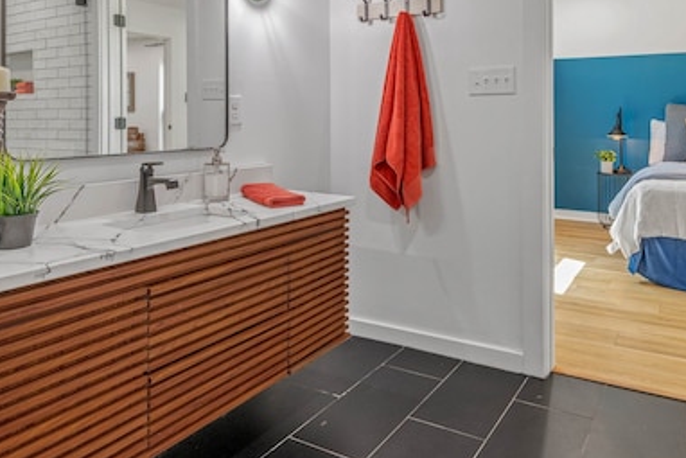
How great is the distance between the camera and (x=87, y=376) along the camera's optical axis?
1.40 metres

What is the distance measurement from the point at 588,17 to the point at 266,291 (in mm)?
5113

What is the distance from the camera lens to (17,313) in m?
1.26

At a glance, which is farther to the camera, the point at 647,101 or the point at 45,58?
the point at 647,101

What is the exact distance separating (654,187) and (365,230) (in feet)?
6.72

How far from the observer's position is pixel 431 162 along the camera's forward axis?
245 centimetres

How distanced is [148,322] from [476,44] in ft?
5.59

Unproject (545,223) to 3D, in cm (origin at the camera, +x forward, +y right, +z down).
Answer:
(221, 87, -2)

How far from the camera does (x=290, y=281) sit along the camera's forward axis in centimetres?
195

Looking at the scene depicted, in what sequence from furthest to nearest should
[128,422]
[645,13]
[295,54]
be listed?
[645,13] > [295,54] > [128,422]

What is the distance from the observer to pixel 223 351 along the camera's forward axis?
1.74 metres

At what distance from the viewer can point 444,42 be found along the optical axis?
2.35 meters

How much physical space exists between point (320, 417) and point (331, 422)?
58 mm

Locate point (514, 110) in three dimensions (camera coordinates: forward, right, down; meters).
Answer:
(2.21, 0.75, -0.52)

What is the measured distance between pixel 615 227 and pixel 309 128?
95.6 inches

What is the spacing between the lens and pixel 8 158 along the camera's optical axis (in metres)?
1.49

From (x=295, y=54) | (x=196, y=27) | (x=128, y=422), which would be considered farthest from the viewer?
(x=295, y=54)

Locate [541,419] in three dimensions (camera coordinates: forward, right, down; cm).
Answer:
(199, 75, 70)

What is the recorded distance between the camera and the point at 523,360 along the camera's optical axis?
2.33m

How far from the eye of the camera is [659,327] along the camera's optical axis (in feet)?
8.94

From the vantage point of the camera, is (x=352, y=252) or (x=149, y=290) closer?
(x=149, y=290)

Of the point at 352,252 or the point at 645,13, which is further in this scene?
the point at 645,13

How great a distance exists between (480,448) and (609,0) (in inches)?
201
